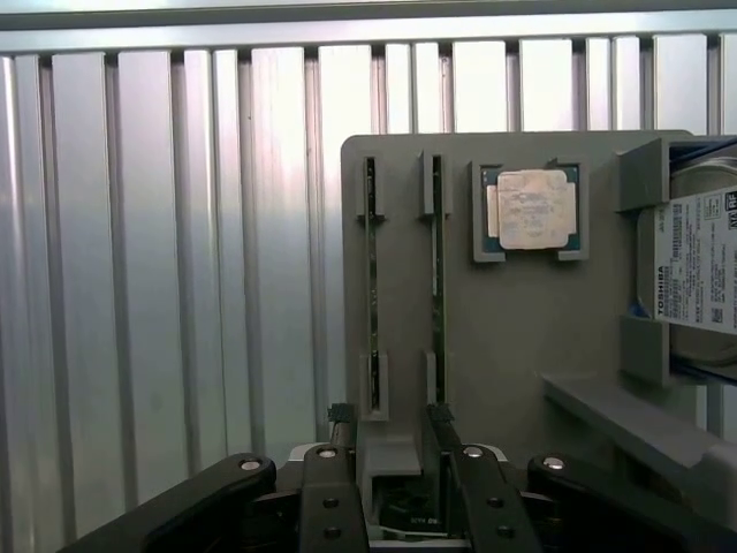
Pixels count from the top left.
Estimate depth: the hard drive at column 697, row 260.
roughly 20.7 centimeters
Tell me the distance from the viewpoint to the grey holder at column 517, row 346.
roughly 26.3 centimeters
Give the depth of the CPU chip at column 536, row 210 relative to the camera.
roughly 24.8 centimeters
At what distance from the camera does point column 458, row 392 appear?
roughly 26.4 centimeters
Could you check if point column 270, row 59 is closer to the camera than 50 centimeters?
yes
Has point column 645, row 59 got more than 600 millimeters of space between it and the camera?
no
